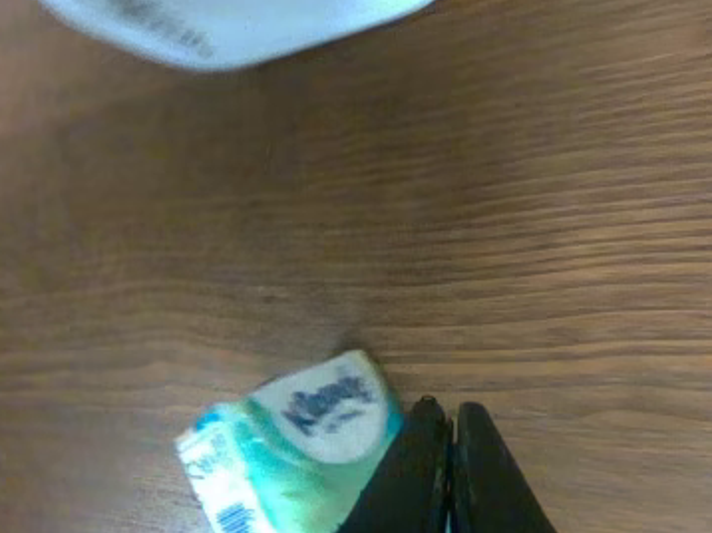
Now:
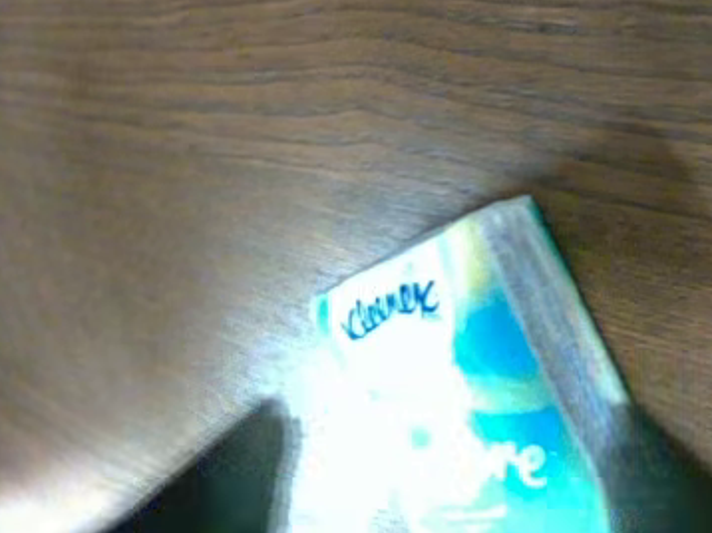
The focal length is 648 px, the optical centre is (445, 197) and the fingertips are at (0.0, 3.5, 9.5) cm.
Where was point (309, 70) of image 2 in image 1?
[123, 335]
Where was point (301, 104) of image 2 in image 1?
[118, 361]
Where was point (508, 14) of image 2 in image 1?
[248, 291]
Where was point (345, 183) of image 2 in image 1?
[157, 417]
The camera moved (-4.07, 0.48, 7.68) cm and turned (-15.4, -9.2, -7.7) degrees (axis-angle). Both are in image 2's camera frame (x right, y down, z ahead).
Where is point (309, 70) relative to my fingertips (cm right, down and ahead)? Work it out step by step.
In image 1: (123, 335)
Lens distortion: small
With the camera's turn undone = (123, 335) rotated by (15.4, 9.2, 7.7) degrees = (244, 122)
Shift in x = 244 − 309 = -65 px
Pixels from centre = 244 − 445 = -201 px
Depth = (focal length × move right − pixels from centre × move ahead) / shift = (648 × (-4.07) − (-201) × 7.68) / (-65) = (-2637.36 − (-1543.68)) / (-65) = -1093.68 / (-65) = 16.8 cm
Right of the camera = (x − centre x) × depth / focal length = (309 − 445) × 16.8 / 648 = -3.5 cm
Down from the camera = (y − centre y) × depth / focal length = (70 − 197) × 16.8 / 648 = -3.3 cm
Offset = (right, down, depth) − fingertips = (-3.5, -3.3, 16.8) − (0.0, 3.5, 9.5) = (-3.5, -6.8, 7.3) cm
Between the fingers? no
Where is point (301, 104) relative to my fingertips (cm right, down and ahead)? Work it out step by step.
In image 1: (118, 361)
Lens distortion: small
With the camera's turn undone = (118, 361) rotated by (15.4, 9.2, 7.7) degrees = (239, 144)
Shift in x = 239 − 301 = -62 px
Pixels from centre = 239 − 445 = -206 px
Depth = (focal length × move right − pixels from centre × move ahead) / shift = (648 × (-4.07) − (-206) × 7.68) / (-62) = (-2637.36 − (-1582.08)) / (-62) = -1055.28 / (-62) = 17.0 cm
Right of the camera = (x − centre x) × depth / focal length = (301 − 445) × 17.0 / 648 = -3.8 cm
Down from the camera = (y − centre y) × depth / focal length = (104 − 197) × 17.0 / 648 = -2.4 cm
Offset = (right, down, depth) − fingertips = (-3.8, -2.4, 17.0) − (0.0, 3.5, 9.5) = (-3.8, -5.9, 7.5) cm
Between the fingers? no
